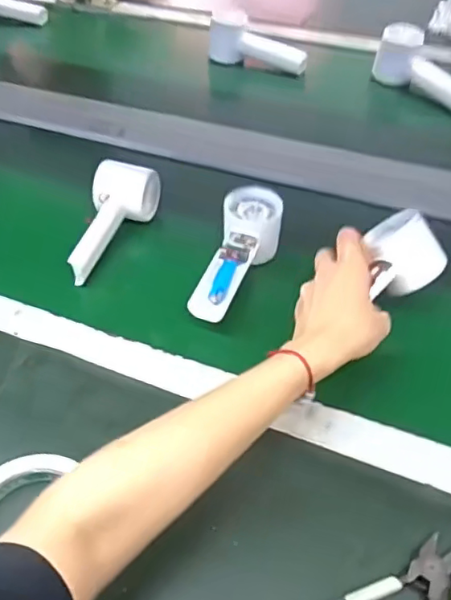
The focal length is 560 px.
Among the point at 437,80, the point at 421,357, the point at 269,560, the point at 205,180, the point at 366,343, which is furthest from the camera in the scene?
the point at 437,80

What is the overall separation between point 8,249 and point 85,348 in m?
0.43

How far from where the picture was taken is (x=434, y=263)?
51.3 cm

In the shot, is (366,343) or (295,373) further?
(366,343)

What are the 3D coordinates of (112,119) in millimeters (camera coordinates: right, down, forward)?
(-152, -236, 769)

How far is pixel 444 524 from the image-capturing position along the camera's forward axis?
379mm

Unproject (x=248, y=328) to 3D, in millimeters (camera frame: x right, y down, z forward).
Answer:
(24, 31, 596)

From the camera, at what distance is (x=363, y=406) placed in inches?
20.02

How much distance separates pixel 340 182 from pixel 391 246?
231 millimetres

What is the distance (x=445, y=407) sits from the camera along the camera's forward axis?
1.628ft

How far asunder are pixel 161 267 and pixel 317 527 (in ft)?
1.09

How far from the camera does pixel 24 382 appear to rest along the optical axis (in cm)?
47.1

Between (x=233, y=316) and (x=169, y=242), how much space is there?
0.11 m

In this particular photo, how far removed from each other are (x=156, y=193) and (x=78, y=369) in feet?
0.78

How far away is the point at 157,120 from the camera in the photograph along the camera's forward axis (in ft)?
2.53

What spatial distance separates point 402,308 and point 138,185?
0.982 ft

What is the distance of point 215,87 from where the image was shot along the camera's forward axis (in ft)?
3.11

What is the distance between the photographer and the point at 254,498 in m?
0.40

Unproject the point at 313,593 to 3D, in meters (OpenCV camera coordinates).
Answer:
(0.058, 0.193, 0.348)

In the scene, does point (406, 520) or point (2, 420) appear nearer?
point (406, 520)

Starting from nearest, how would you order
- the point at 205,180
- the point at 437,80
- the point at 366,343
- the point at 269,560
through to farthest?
the point at 269,560 < the point at 366,343 < the point at 205,180 < the point at 437,80

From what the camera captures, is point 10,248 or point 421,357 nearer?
point 421,357

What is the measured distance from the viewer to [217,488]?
400 mm
